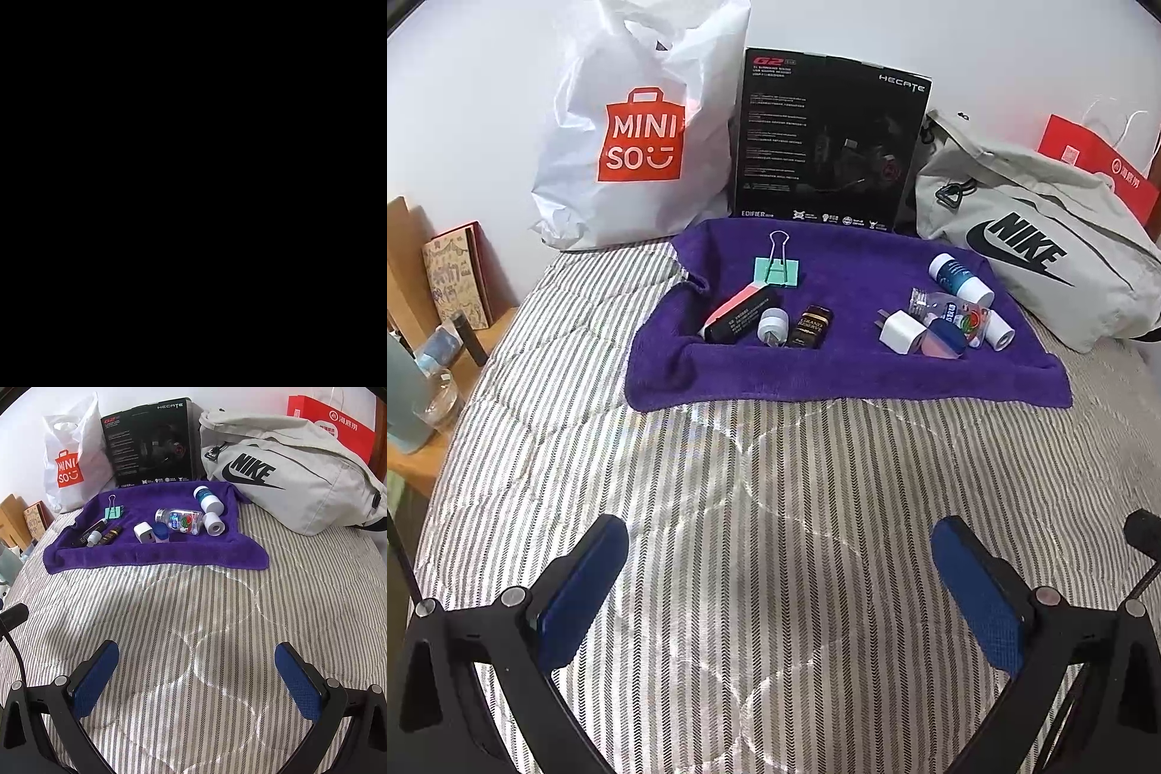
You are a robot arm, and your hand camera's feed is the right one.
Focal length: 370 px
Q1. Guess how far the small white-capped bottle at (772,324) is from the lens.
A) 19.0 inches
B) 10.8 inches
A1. B) 10.8 inches

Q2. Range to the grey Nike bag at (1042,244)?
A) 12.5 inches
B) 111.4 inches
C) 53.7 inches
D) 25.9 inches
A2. A) 12.5 inches

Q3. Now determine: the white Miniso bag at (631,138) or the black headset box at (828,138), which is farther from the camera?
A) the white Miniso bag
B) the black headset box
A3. B) the black headset box

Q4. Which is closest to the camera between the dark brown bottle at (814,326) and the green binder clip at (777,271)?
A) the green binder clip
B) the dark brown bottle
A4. B) the dark brown bottle

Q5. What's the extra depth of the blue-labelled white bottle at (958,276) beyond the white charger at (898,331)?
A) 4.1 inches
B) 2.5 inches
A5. B) 2.5 inches

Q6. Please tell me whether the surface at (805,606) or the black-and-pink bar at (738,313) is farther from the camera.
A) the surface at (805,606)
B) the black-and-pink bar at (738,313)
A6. B) the black-and-pink bar at (738,313)

